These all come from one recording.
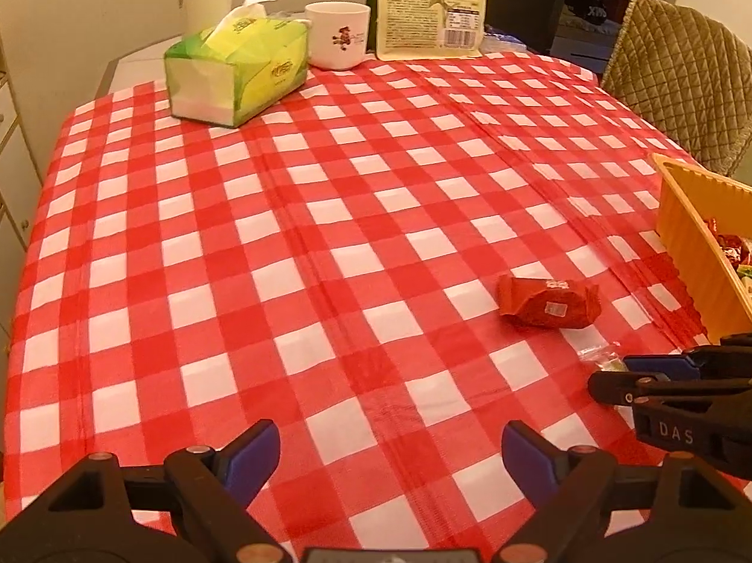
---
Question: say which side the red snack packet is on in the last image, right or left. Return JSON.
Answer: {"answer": "right"}

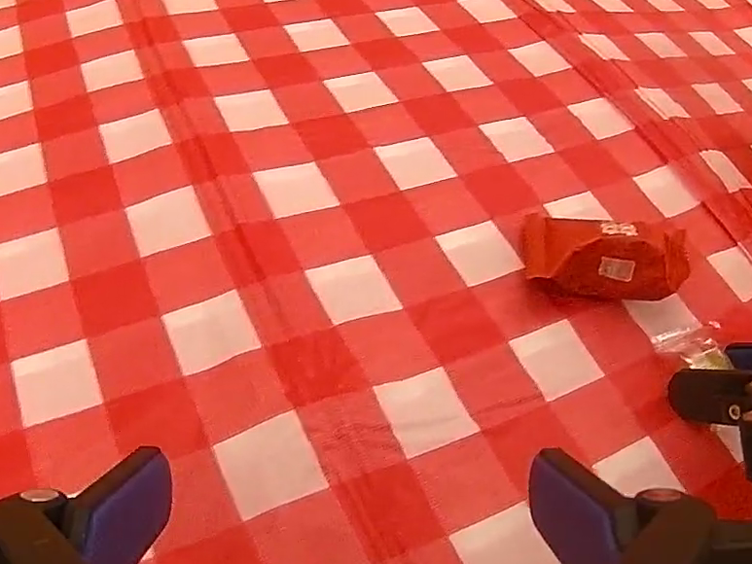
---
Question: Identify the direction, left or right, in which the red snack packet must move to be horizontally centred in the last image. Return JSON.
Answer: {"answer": "left"}

